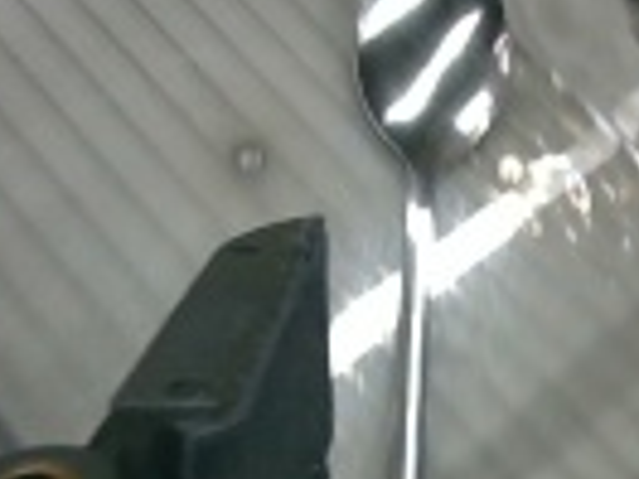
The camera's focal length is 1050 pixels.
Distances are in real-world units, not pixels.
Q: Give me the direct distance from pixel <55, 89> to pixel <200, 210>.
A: 0.044 meters
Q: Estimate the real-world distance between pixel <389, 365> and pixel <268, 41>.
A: 0.086 meters
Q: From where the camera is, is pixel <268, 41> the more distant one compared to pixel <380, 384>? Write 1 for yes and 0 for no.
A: 1
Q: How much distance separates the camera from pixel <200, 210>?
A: 0.235 meters
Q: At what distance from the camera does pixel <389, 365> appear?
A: 0.220 meters
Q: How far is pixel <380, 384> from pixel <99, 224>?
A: 0.069 meters
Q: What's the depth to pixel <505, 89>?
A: 0.250 meters
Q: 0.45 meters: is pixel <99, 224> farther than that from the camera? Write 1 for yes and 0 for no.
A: 0
